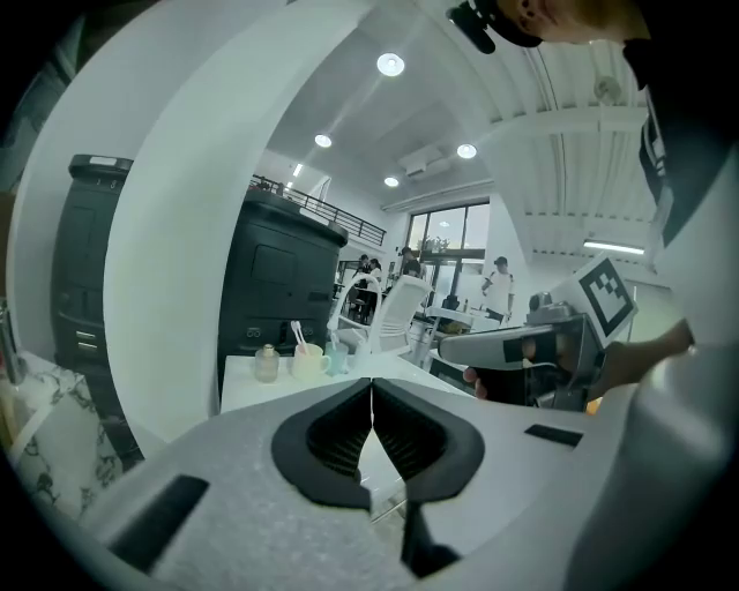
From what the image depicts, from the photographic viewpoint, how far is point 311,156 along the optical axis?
448.5cm

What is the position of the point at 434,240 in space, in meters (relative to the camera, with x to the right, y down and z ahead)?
(2.339, -1.891, 5.936)

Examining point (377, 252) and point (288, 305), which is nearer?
point (288, 305)

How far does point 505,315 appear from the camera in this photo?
254.0cm

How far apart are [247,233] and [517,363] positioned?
2.277ft

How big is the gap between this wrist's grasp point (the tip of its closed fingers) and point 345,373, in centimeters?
53.6

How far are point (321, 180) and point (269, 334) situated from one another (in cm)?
648.9

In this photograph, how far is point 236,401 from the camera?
0.293 meters

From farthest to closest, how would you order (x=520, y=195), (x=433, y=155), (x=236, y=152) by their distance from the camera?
(x=433, y=155) → (x=520, y=195) → (x=236, y=152)

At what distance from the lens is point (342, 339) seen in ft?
3.452

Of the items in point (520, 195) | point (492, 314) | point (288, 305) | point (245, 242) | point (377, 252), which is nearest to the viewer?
point (245, 242)

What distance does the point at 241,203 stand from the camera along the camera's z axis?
16.32 inches

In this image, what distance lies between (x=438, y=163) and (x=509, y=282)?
163.92 inches

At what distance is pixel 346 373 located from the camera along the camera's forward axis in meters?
0.586

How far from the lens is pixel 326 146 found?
4139 mm

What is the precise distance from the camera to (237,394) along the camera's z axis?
31.2 centimetres

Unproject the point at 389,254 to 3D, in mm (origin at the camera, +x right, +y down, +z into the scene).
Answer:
(803, -1562, 6937)

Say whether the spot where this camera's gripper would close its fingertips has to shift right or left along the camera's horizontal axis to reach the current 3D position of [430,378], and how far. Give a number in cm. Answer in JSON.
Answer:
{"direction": "right", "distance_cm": 24.5}

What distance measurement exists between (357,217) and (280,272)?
6.358 metres

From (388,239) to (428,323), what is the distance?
406.8 cm

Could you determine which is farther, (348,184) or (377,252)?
(377,252)

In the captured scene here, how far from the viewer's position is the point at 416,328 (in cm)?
491.7

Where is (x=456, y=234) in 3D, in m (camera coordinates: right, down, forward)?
(2.907, -1.950, 5.335)

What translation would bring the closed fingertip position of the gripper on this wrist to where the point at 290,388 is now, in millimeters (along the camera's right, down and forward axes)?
(-225, 209, 308)

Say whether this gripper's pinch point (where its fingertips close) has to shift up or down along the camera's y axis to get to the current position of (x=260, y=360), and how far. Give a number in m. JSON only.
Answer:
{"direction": "down", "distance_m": 0.127}

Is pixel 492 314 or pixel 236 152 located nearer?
pixel 236 152

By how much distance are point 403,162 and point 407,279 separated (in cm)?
554.8
